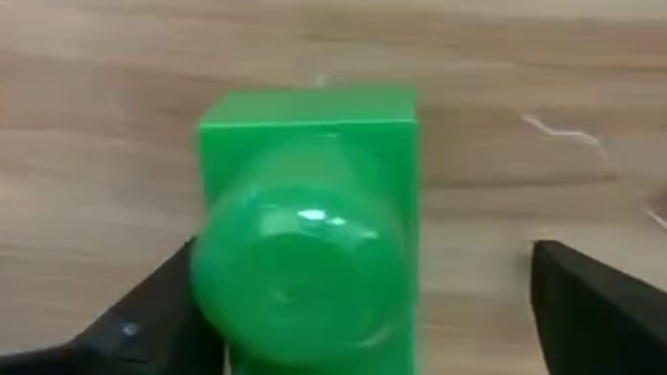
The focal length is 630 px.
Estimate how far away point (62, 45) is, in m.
0.10
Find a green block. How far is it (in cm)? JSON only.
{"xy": [304, 254], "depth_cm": 7.3}
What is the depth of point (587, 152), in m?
0.11
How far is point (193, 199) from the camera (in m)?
0.11
